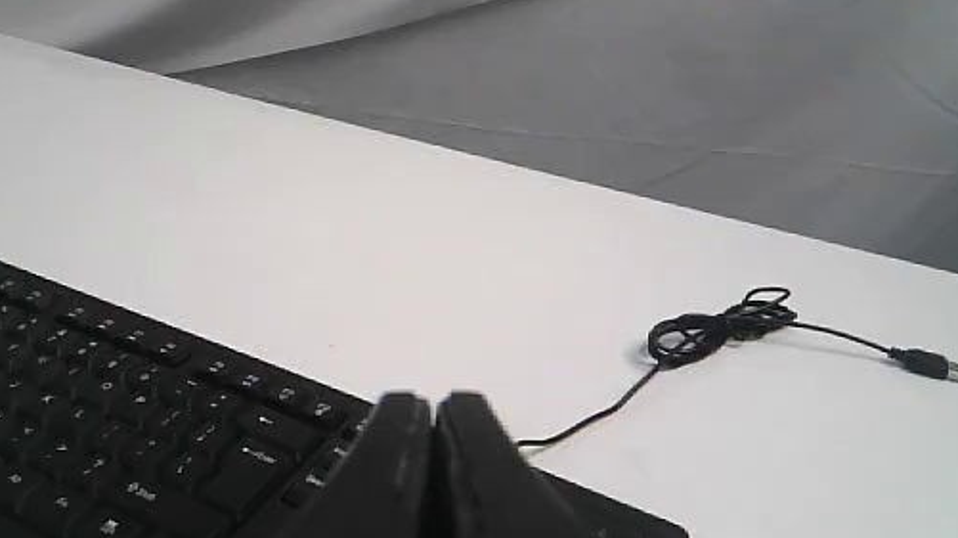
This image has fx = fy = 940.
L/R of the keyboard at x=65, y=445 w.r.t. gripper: Left
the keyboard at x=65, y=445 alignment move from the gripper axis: Left 0.14 m, then down 0.13 m
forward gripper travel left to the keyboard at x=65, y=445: 0.22 m
